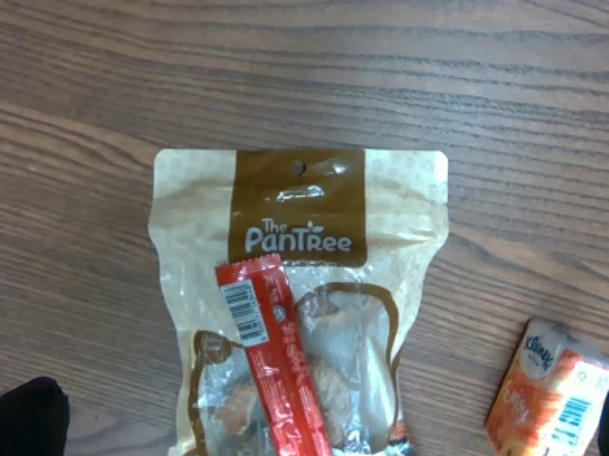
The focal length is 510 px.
Gripper direction (vertical, image) to get closer to the packet near (543, 422): down.
For the snack pouch near (343, 210) to get to the packet near (543, 422), it must be dragged across the image to the right.
Toward the packet near (543, 422), the snack pouch near (343, 210) must move in the image in this vertical direction: down.
